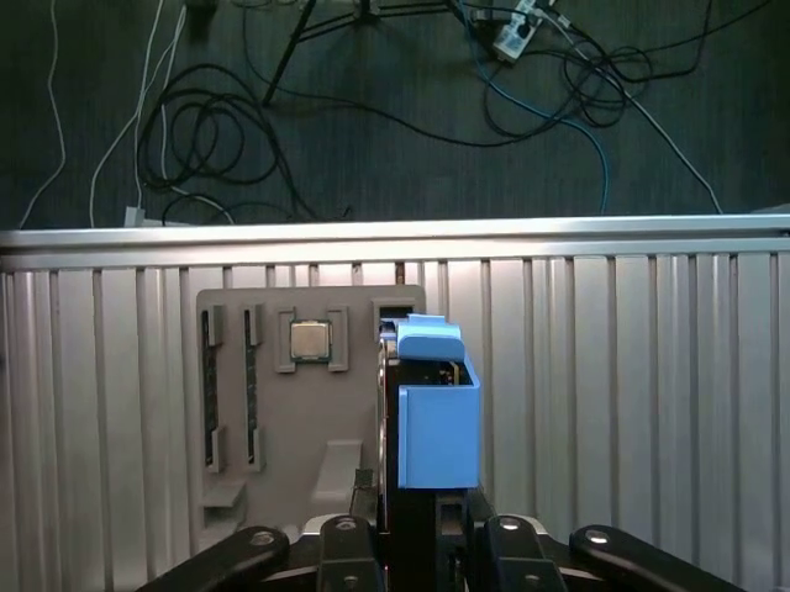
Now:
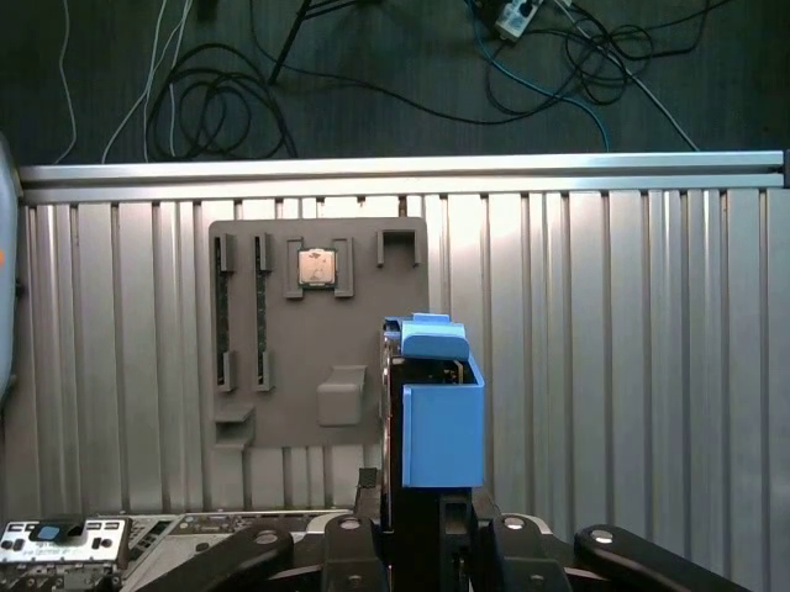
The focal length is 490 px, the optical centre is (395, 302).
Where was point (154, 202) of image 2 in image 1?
[139, 269]
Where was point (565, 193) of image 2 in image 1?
[570, 258]
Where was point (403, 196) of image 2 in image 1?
[400, 262]
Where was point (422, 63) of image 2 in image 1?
[419, 84]
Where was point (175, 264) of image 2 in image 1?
[161, 334]
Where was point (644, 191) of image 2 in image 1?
[652, 256]
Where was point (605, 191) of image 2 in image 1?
[611, 256]
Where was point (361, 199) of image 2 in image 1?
[356, 265]
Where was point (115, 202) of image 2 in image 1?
[97, 269]
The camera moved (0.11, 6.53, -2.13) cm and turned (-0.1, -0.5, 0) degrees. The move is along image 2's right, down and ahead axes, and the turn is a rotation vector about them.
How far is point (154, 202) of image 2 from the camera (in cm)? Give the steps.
Match in image 1: (139, 269)
Lens distortion: small
With the camera's turn undone = (139, 269) rotated by (0.1, 0.5, 0) degrees = (144, 268)
Disparity in y = 268 − 202 = 66 px
Pixels from centre = 268 − 302 = -34 px
Depth = (focal length × move down − pixels from centre × move ahead) / disparity = (490 × 6.53 − (-34) × (-2.13)) / 66 = (3199.7 − 72.42) / 66 = 3127.28 / 66 = 47.4 cm
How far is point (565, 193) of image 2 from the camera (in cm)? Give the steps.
Match in image 1: (570, 258)
Lens distortion: small
With the camera's turn undone = (570, 258) rotated by (0.1, 0.5, 0) degrees = (575, 257)
Disparity in y = 257 − 193 = 64 px
Pixels from centre = 257 − 302 = -45 px
Depth = (focal length × move down − pixels from centre × move ahead) / disparity = (490 × 6.53 − (-45) × (-2.13)) / 64 = (3199.7 − 95.85) / 64 = 3103.85 / 64 = 48.5 cm
